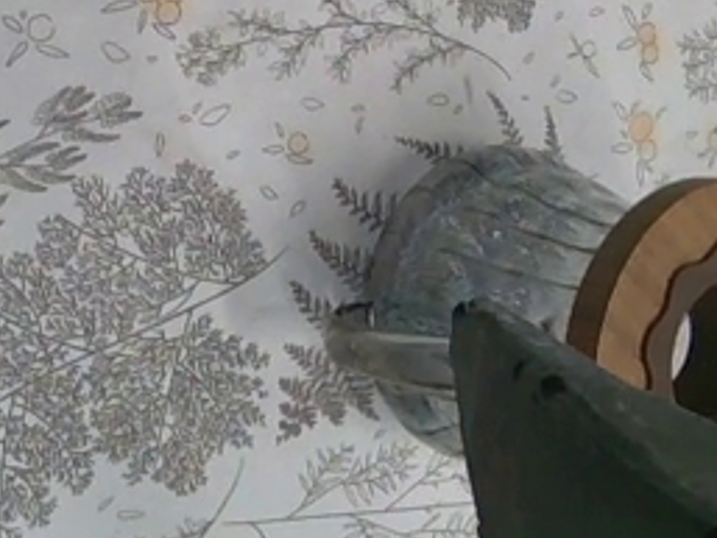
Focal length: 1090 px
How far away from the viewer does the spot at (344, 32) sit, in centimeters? It's about 36.4 cm away.
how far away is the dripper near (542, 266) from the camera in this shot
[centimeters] It's roughly 32.5 cm from the lens.
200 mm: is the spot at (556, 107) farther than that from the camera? Yes.
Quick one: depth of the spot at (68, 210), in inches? 12.6 in, roughly.
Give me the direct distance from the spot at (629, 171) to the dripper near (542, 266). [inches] I get 5.3 in.
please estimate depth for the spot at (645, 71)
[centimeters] It's roughly 44.2 cm from the lens.
